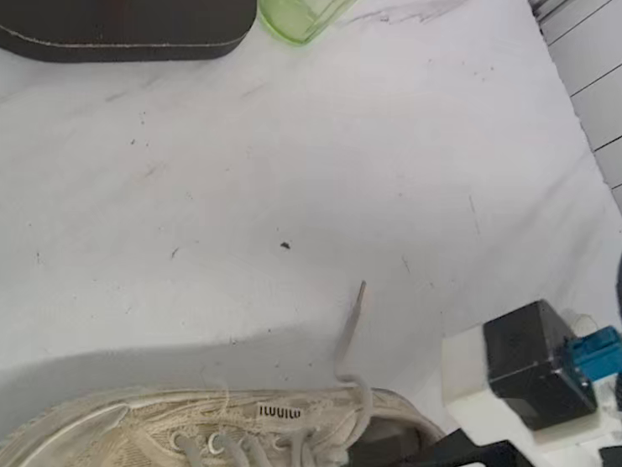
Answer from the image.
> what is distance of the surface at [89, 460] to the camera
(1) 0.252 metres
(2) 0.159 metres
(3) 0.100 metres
(1) 0.252 metres
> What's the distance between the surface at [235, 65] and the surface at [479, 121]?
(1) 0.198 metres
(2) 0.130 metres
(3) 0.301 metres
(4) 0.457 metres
(3) 0.301 metres
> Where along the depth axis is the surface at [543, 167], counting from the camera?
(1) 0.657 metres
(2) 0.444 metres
(1) 0.657 metres
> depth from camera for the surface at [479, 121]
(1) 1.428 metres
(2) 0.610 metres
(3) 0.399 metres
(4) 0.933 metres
(2) 0.610 metres
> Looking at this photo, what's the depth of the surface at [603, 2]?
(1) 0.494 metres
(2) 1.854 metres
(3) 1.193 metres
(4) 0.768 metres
(4) 0.768 metres
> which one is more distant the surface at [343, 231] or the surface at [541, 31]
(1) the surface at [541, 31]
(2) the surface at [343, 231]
(1) the surface at [541, 31]
